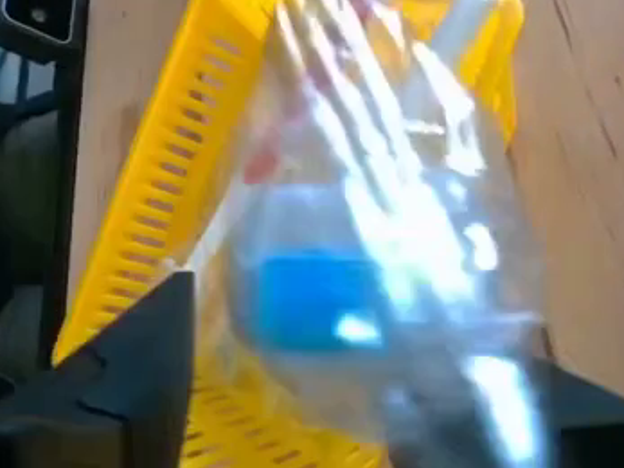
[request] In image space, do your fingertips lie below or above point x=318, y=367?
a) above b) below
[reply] a) above
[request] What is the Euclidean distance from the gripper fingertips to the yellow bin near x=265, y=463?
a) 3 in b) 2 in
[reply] a) 3 in
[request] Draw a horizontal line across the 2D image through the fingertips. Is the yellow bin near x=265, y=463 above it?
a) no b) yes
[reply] a) no
